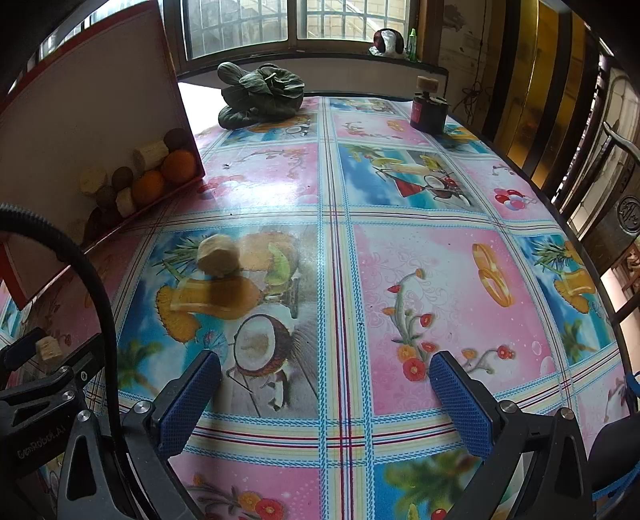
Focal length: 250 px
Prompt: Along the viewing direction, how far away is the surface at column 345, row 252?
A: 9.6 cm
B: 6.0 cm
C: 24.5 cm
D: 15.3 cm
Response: D

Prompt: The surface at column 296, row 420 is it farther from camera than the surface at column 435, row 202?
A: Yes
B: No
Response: B

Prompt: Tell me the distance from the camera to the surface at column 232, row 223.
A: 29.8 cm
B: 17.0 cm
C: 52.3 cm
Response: B

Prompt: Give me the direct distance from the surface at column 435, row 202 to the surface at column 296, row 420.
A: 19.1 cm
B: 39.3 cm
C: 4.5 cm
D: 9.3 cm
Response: A

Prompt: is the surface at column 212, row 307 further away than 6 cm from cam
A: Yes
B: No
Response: A

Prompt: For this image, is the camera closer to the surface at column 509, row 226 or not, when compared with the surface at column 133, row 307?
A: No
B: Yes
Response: A

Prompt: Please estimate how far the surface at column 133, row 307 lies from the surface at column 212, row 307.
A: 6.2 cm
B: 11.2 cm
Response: A

